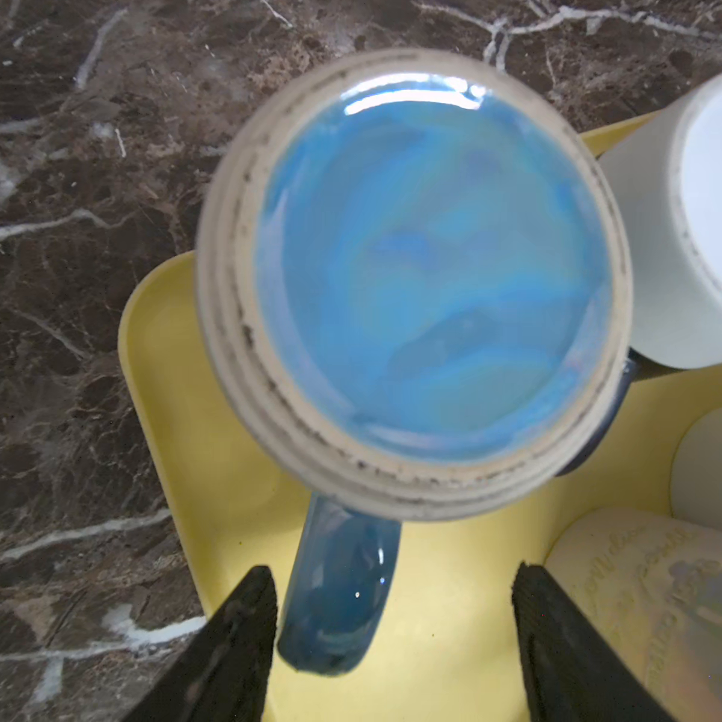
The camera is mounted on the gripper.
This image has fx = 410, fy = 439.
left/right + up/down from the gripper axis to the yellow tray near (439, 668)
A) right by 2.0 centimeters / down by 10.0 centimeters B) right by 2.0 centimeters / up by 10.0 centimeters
A) right by 2.0 centimeters / down by 10.0 centimeters
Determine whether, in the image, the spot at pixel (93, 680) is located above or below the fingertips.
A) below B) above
A) below
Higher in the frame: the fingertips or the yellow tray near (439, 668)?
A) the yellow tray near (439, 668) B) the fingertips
B) the fingertips
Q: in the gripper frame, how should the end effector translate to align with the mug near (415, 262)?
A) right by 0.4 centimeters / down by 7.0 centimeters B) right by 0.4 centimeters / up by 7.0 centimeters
B) right by 0.4 centimeters / up by 7.0 centimeters
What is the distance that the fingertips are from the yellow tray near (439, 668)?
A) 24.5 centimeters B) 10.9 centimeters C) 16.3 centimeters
B) 10.9 centimeters
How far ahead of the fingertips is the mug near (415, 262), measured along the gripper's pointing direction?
0.9 centimeters
